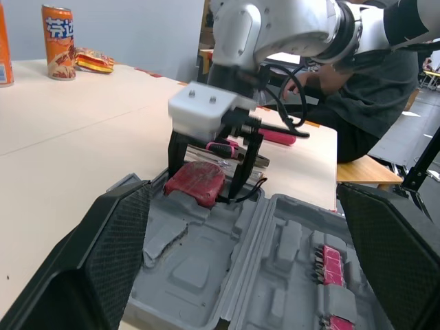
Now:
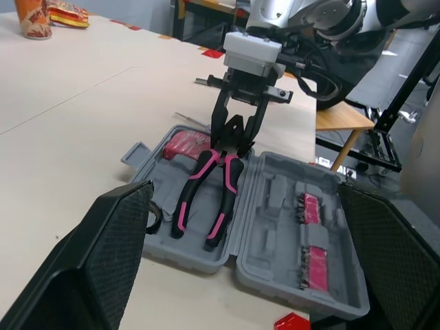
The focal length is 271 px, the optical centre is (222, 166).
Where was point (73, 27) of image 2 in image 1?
[98, 72]
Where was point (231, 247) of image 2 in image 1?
[223, 308]
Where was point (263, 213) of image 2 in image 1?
[271, 266]
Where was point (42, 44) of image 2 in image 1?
[65, 84]
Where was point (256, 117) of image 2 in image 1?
moved
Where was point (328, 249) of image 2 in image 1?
[356, 323]
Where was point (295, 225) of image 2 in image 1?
[311, 286]
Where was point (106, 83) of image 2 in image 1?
[116, 119]
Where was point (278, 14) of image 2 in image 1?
moved
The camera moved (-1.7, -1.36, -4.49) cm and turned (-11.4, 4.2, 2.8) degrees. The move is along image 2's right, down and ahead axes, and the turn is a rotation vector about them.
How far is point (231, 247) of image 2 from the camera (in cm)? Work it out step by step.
Same point in image 1: (223, 308)
Lens distortion: small
Corrected for the turn = (223, 308) rotated by (11.4, -4.2, -2.8) degrees = (209, 245)
Shift in x = 209 - 231 = -22 px
Pixels from centre = 209 - 222 = -13 px
Depth = (focal length × move right - pixels from centre × move ahead) / shift = (271 × (-1.7) - (-13) × (-4.49)) / (-22) = (-460.7 - 58.37) / (-22) = -519.07 / (-22) = 23.6 cm
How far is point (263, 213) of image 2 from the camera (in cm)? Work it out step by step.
Same point in image 1: (271, 266)
Lens distortion: small
Corrected for the turn = (271, 266) rotated by (11.4, -4.2, -2.8) degrees = (252, 206)
Shift in x = 252 - 263 = -11 px
Pixels from centre = 252 - 222 = 30 px
Depth = (focal length × move right - pixels from centre × move ahead) / shift = (271 × (-1.7) - 30 × (-4.49)) / (-11) = (-460.7 - (-134.7)) / (-11) = -326 / (-11) = 29.6 cm
